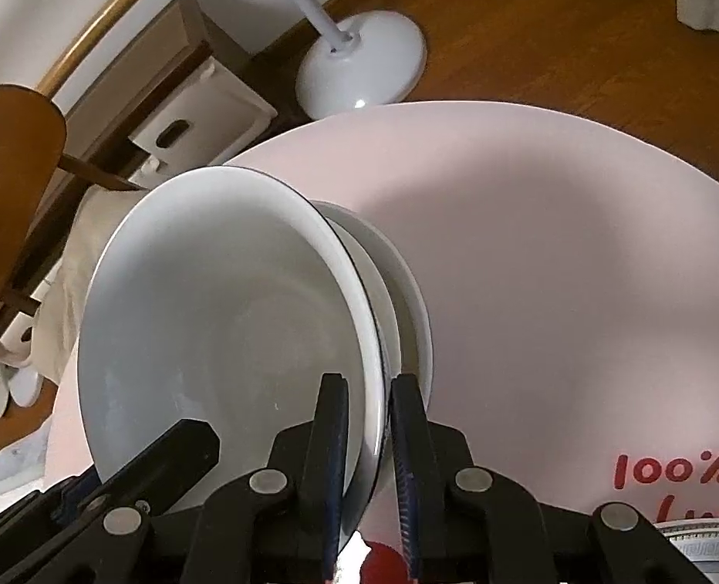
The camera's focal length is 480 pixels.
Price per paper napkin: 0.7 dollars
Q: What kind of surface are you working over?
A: A round, pale pink tabletop
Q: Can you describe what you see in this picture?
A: A black gripper is at the rim of a white bowl, with more white dishes behind it, over a pale pink round surface with red lettering, and a wooden floor and furniture in the background.
Q: Which one is less deep in the scene, the spot at 269,317 or the spot at 412,69?
A: the spot at 269,317
Q: I'd like the distance from the camera to the pink table at 644,299. Measure in inches.
A: approximately 7.0 inches
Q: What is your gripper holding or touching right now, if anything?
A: My gripper has its fingers on either side of the rim of a white bowl.
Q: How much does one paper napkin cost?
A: One paper napkin costs 0.7 dollars.
Q: Please tell me the depth of the spot at 33,122 as seen from the camera. Measure in inches.
A: approximately 24.6 inches
Q: Can you tell how far the spot at 501,161 is from the camera in inches?
A: approximately 8.7 inches
